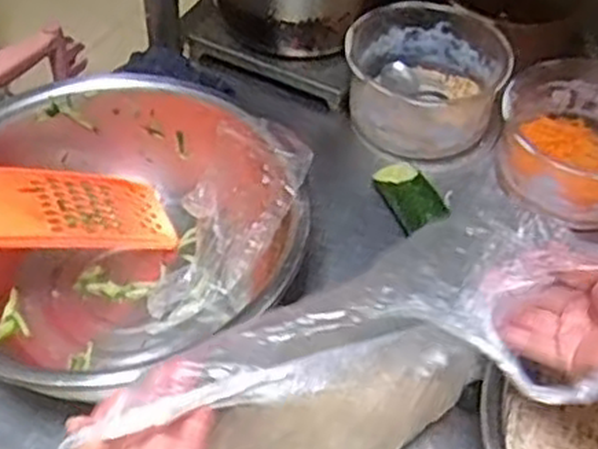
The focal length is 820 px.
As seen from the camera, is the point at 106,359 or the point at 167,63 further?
the point at 167,63

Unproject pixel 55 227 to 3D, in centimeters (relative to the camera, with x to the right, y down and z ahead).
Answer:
(-21.3, 0.2, 72.3)

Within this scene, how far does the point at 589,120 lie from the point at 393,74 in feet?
0.76

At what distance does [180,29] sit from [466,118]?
0.37m

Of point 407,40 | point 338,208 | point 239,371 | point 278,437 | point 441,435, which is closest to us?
point 239,371

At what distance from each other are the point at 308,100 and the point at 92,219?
12.56 inches

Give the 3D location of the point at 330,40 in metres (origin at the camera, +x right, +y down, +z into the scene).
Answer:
(0.036, -0.210, 0.934)

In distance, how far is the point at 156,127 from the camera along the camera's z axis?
0.81 m

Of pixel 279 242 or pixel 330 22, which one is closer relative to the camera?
pixel 279 242

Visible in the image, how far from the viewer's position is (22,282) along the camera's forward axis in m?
0.77

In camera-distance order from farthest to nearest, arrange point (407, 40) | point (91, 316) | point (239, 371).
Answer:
1. point (407, 40)
2. point (91, 316)
3. point (239, 371)

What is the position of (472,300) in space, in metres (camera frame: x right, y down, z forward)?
(0.105, 0.046, 0.493)

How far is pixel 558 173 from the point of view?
788 millimetres

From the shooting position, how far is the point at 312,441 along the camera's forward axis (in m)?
0.61

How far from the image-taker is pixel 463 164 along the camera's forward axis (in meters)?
0.88

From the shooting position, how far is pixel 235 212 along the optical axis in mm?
748

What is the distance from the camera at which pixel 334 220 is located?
2.804 feet

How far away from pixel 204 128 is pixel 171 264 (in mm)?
138

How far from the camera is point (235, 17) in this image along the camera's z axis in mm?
946

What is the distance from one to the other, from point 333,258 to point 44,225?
0.27 m

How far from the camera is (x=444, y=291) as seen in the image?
0.49 metres

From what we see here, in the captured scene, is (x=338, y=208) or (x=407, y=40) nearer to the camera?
(x=338, y=208)

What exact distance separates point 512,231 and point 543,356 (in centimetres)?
8.5
